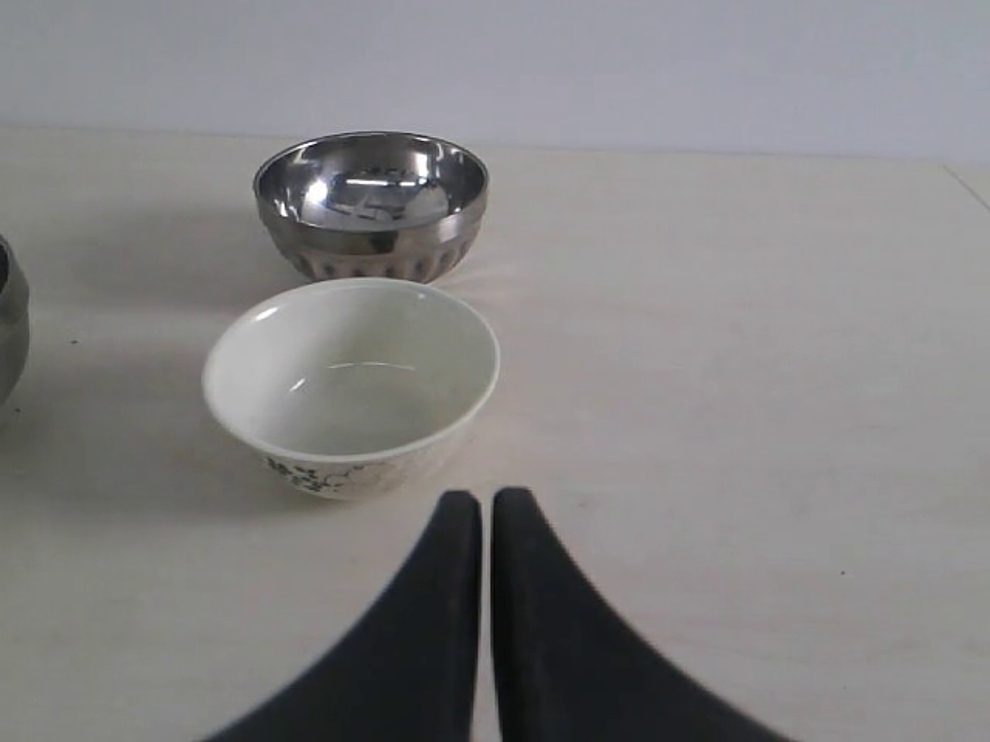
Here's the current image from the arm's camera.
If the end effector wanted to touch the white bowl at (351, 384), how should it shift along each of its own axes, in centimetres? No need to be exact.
Left: 7 cm, down: 9 cm and forward: 26 cm
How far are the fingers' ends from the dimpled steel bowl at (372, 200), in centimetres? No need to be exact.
40 cm
